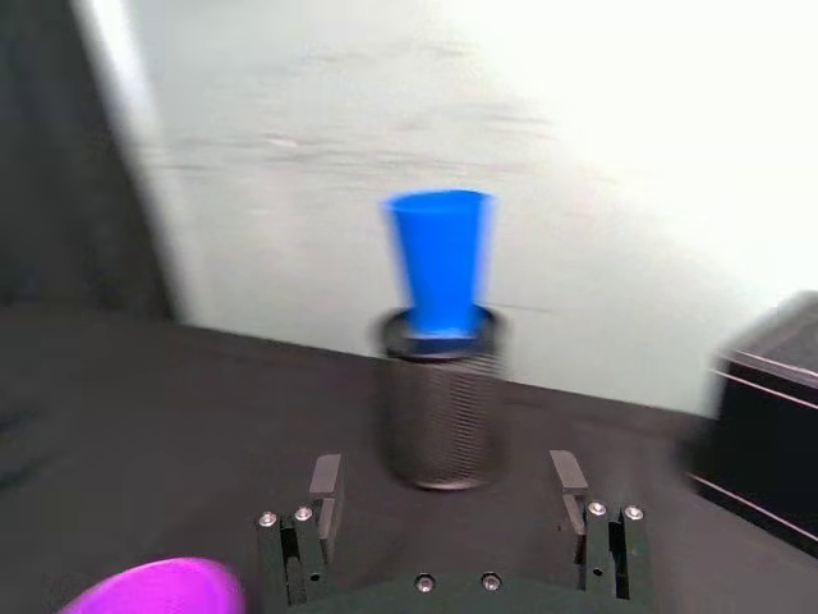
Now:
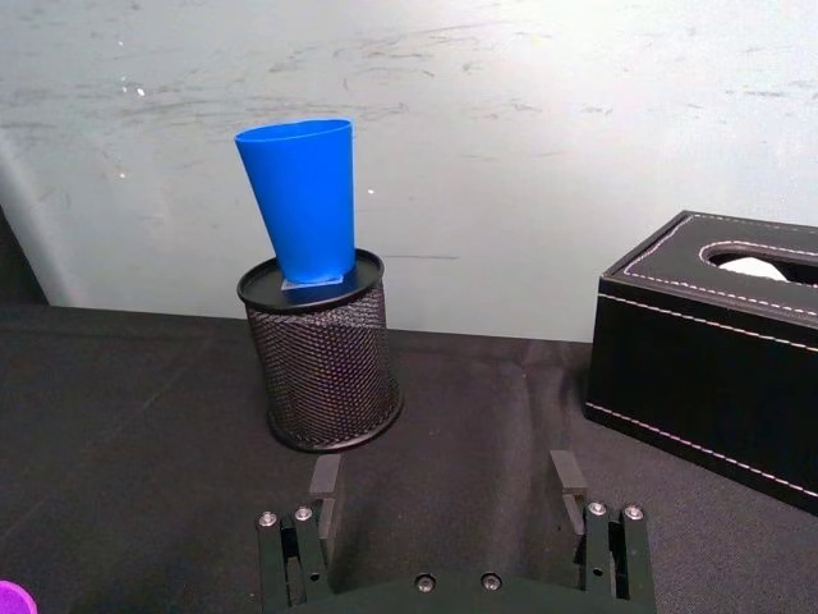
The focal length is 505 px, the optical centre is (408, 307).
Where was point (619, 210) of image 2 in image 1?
[740, 279]
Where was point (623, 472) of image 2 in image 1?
[735, 556]
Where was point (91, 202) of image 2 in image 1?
[231, 234]
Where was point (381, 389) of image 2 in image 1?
[491, 438]
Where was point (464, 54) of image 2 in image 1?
[587, 120]
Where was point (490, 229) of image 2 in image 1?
[599, 287]
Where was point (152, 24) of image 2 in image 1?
[303, 87]
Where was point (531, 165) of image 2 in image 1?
[647, 228]
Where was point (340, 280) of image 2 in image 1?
[465, 335]
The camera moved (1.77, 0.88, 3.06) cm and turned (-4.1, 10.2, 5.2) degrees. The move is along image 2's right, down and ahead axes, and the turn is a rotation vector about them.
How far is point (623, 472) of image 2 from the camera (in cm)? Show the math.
Same point in image 1: (735, 556)
Lens distortion: small
With the camera's turn undone = (735, 556) rotated by (4.1, -10.2, -5.2) degrees = (629, 469)
Parallax in x = 629 - 623 = 6 px, too small to triangulate
Depth ~ 26.5 cm
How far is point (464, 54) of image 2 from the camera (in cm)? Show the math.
Same point in image 1: (587, 120)
Lens distortion: small
With the camera's turn undone = (587, 120) rotated by (4.1, -10.2, -5.2) degrees = (476, 75)
Parallax in y = 75 - 54 = 21 px
Pixels from centre = 75 - 307 = -232 px
Depth = (focal length * move down - pixels from centre * move ahead) / parallax = (505 * 0.88 - (-232) * 3.06) / 21 = (444.4 - (-709.92)) / 21 = 1154.32 / 21 = 55.0 cm
